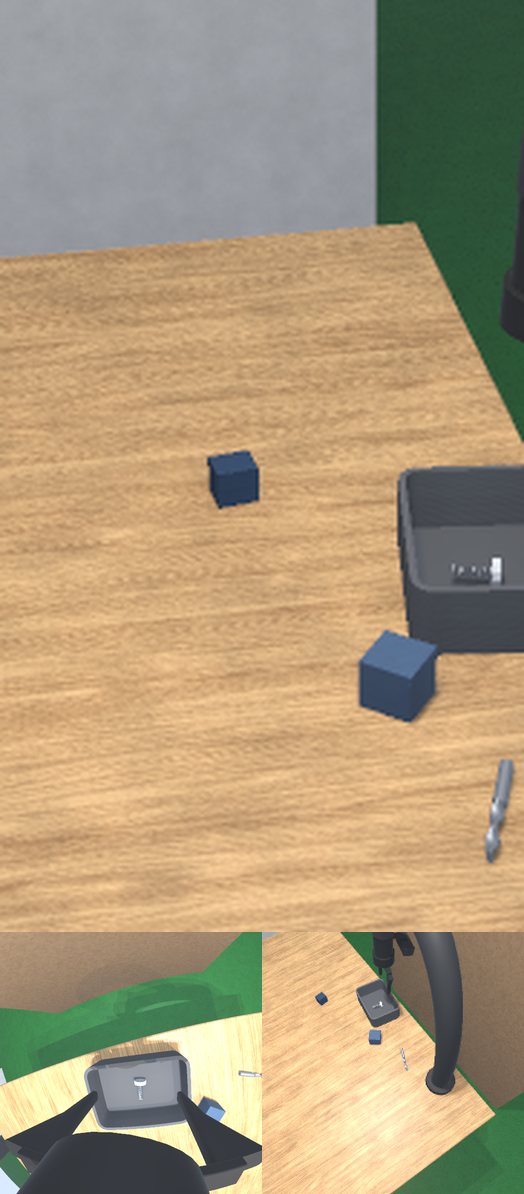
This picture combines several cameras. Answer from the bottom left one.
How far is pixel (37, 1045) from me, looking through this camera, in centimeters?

About 111.5 cm

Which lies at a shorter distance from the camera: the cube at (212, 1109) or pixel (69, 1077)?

The cube at (212, 1109)

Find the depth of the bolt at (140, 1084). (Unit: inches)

About 9.1 in

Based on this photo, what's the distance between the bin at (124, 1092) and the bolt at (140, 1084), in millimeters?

About 43 mm

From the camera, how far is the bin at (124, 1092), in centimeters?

About 25.9 cm

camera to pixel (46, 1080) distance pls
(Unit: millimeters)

About 280 mm

